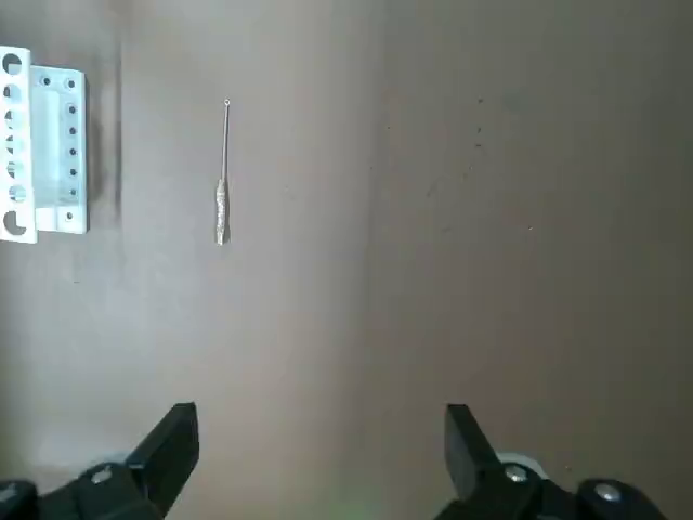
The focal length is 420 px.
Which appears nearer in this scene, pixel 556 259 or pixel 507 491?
pixel 507 491

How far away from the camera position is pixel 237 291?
602 millimetres

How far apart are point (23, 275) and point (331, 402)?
0.493 metres

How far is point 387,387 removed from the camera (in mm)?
616

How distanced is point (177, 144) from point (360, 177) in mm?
253

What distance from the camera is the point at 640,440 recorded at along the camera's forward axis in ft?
1.998

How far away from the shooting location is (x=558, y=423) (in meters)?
0.611

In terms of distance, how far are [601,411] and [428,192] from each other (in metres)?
0.407

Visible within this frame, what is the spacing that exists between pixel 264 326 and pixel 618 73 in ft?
1.884

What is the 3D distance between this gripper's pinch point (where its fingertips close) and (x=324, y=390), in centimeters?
48.7

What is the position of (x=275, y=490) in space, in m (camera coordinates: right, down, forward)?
(-0.114, 0.360, 0.658)

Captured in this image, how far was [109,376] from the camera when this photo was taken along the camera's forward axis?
63.7cm

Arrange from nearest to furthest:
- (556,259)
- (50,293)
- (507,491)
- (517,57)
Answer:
(507,491)
(517,57)
(556,259)
(50,293)

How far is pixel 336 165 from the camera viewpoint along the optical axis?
56.2cm

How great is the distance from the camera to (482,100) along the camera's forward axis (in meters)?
0.538

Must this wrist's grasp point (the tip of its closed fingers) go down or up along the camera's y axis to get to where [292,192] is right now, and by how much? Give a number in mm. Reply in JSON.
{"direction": "up", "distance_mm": 149}

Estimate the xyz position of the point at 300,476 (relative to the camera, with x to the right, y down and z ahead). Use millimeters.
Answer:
(-74, 334, 650)

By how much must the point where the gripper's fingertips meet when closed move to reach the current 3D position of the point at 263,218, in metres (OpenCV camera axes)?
(-0.108, -0.115, 0.425)

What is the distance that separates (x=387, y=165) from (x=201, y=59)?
0.280 metres

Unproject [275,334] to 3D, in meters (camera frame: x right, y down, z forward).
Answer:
(-0.105, 0.105, 0.610)

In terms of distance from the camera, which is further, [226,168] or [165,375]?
[165,375]

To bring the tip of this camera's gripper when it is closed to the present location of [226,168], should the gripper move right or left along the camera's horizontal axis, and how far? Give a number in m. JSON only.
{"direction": "left", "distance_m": 0.156}

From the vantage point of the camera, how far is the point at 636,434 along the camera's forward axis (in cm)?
60.8

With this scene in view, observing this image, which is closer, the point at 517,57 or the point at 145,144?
the point at 517,57

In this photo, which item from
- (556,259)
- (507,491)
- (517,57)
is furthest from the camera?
(556,259)

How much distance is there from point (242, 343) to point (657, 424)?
0.615 m

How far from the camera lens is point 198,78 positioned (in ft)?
1.807
